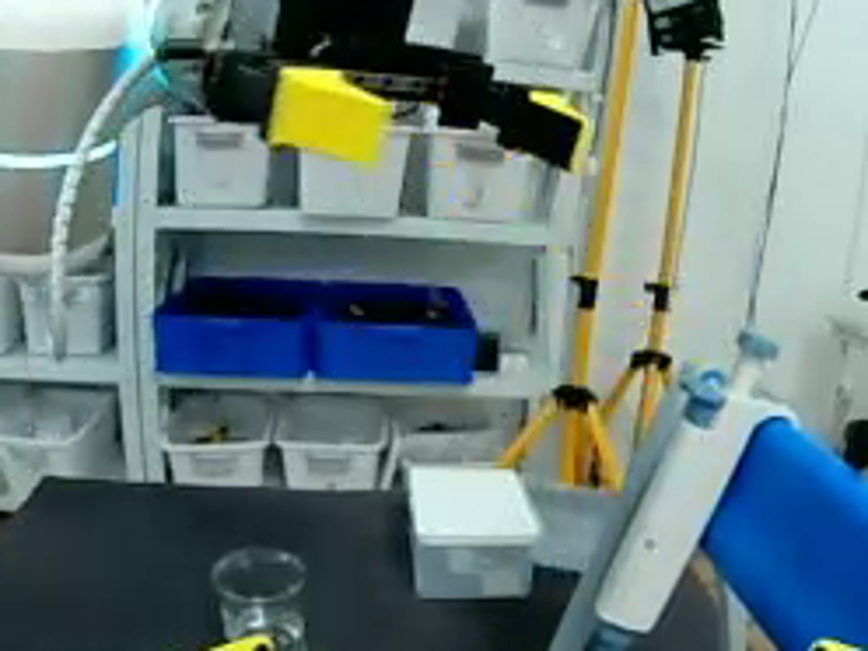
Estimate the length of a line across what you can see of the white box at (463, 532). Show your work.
Physical span ≈ 10.2 cm
Endpoints: (414, 532), (537, 532)
Span in the image = 537 - 414 = 123 px
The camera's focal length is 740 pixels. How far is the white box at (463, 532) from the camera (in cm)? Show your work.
Distance from the camera = focal length * physical span / span in the image = 740 * 10.2 / 123 = 61.4 cm
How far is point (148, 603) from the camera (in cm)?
53.4
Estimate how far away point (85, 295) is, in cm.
170.4
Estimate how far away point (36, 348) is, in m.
1.72
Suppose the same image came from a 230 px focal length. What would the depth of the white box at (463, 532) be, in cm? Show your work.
Distance from the camera = focal length * physical span / span in the image = 230 * 10.2 / 123 = 19.1 cm
